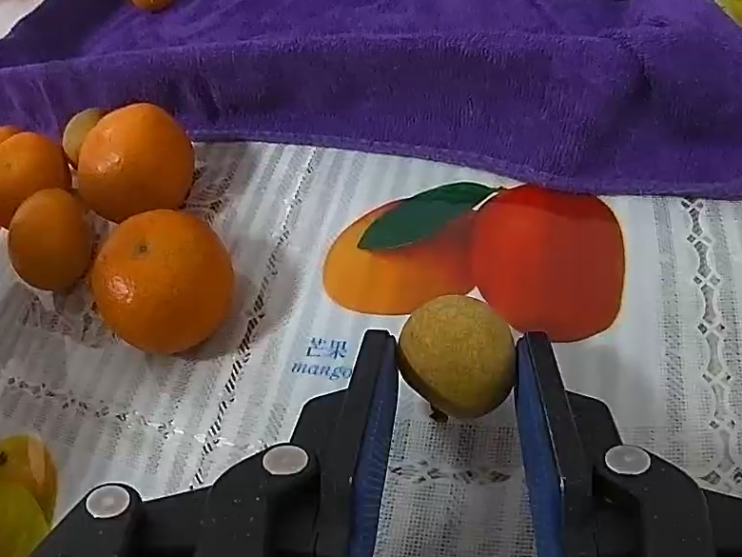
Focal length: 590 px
If a robot asked for the item further right, in the camera's view, chose wrongly, which did it take, the orange at column 161, row 275 or the small yellow fruit at column 457, row 344? the orange
If you extend the line from the small yellow fruit at column 457, row 344 through the orange at column 161, row 275 beyond the orange at column 161, row 275, does it keep heading right or left horizontally? left
